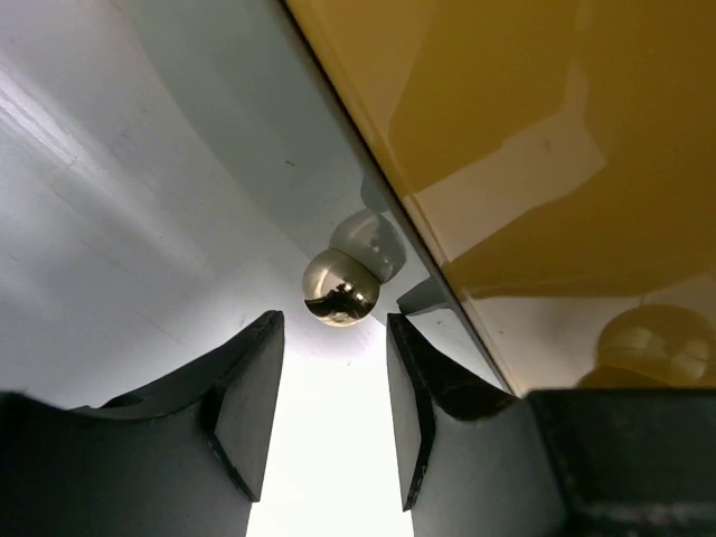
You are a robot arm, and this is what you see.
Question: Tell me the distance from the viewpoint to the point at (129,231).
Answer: Approximately 14.2 cm.

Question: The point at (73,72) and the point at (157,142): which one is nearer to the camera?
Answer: The point at (73,72).

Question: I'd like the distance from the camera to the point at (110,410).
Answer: Approximately 6.6 cm.

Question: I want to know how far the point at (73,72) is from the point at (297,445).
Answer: Approximately 19.5 cm.

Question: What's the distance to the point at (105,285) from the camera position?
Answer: Approximately 14.3 cm.

